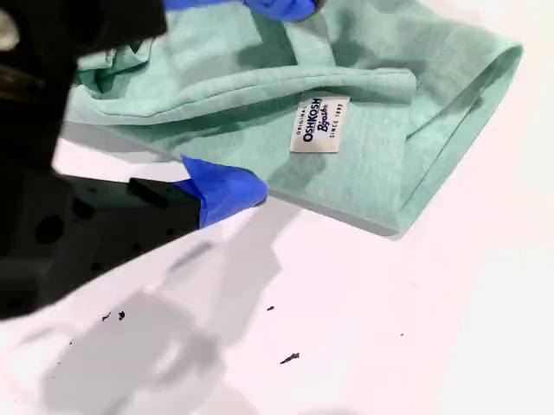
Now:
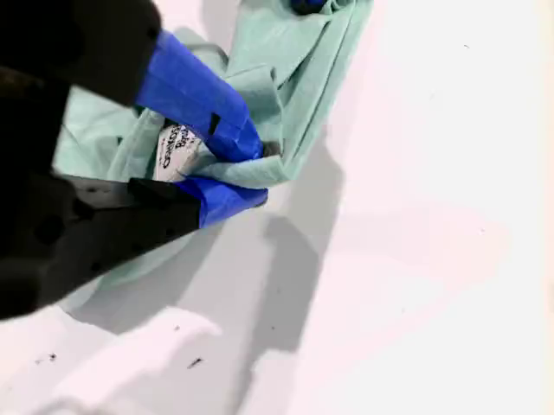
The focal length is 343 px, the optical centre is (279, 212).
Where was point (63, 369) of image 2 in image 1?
[90, 334]
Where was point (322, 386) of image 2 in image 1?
out of view
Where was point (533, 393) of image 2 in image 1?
out of view
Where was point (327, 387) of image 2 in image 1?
out of view
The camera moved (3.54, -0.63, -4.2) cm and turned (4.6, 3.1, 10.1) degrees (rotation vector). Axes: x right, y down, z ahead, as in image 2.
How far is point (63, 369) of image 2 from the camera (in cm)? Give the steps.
Same point in image 1: (90, 334)
Lens distortion: small
Without the rotation = (90, 334) rotated by (-4.6, -3.1, -10.1) degrees = (86, 406)
Shift in y = 406 − 369 = 37 px
Pixels from centre = 406 − 212 = 194 px
Depth = (focal length × move down − pixels from centre × move ahead) / shift = (343 × (-0.63) − 194 × (-4.2)) / 37 = (-216.09 − (-814.8)) / 37 = 598.71 / 37 = 16.2 cm
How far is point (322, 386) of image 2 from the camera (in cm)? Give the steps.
Same point in image 1: out of view, so can't triangulate
Depth by eye ≈ 12.7 cm
